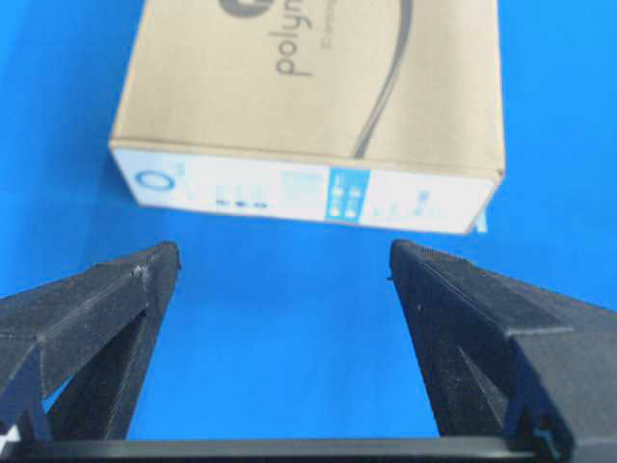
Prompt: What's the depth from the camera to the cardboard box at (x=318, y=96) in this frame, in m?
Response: 0.324 m

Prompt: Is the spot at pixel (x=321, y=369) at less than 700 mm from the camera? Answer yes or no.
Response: yes

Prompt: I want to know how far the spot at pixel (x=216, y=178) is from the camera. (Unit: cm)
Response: 33.6 cm

